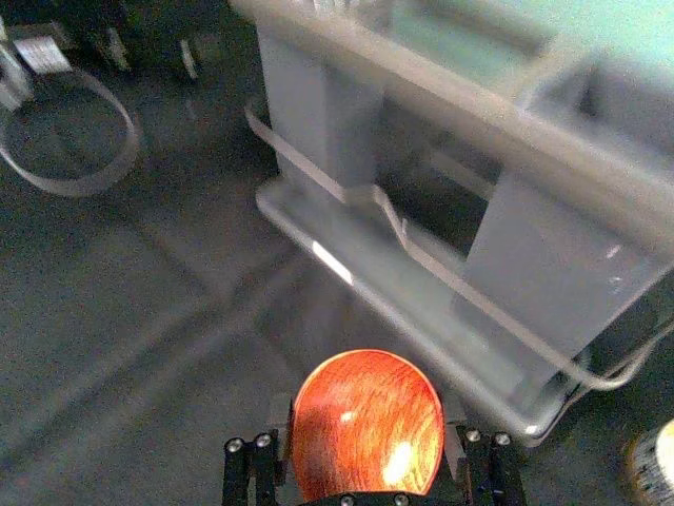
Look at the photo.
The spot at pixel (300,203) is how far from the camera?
302 millimetres.
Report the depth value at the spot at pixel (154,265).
281 millimetres.
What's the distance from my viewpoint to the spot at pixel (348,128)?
218 millimetres.
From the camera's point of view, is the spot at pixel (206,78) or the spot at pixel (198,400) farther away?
The spot at pixel (206,78).
